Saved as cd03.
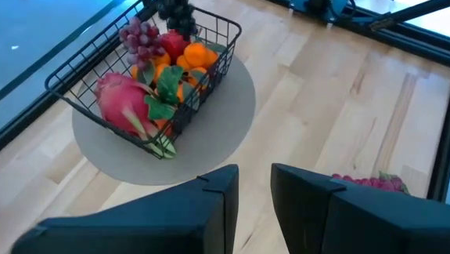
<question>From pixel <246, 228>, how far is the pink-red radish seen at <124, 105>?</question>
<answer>approx. 289 millimetres</answer>
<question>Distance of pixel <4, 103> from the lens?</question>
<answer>approx. 1521 millimetres</answer>
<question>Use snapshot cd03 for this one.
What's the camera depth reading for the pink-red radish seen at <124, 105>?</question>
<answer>approx. 429 millimetres</answer>
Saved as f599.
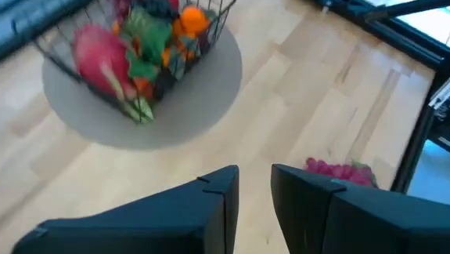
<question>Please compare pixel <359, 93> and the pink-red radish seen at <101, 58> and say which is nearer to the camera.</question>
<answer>the pink-red radish seen at <101, 58></answer>
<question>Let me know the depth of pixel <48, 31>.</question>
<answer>approx. 513 millimetres</answer>
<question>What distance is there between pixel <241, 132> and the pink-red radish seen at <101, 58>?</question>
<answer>approx. 264 millimetres</answer>
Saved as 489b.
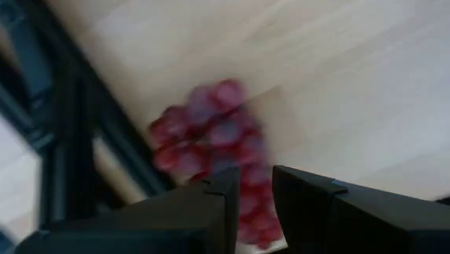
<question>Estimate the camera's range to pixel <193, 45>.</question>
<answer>approx. 171 millimetres</answer>
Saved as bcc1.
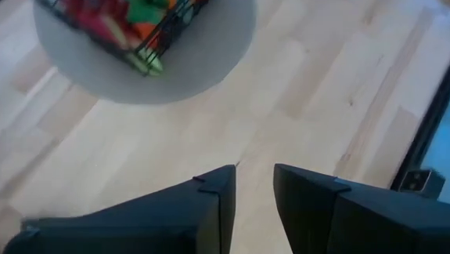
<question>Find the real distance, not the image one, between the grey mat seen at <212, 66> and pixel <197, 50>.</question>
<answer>approx. 39 millimetres</answer>
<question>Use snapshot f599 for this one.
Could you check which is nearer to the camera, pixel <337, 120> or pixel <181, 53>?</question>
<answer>pixel <181, 53></answer>
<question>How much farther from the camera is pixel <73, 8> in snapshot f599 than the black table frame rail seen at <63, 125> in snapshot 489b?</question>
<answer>389 millimetres</answer>
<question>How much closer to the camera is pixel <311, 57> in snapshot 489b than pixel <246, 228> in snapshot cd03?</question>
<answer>243 millimetres</answer>
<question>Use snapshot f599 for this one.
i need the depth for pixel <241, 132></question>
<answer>approx. 473 millimetres</answer>
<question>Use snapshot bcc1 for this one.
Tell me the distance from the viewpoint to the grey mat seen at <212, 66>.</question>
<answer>approx. 439 millimetres</answer>
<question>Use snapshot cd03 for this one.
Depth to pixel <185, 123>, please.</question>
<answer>approx. 494 millimetres</answer>
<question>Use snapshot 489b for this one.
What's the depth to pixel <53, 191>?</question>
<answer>approx. 128 millimetres</answer>
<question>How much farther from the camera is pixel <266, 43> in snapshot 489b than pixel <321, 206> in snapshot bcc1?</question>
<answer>96 millimetres</answer>
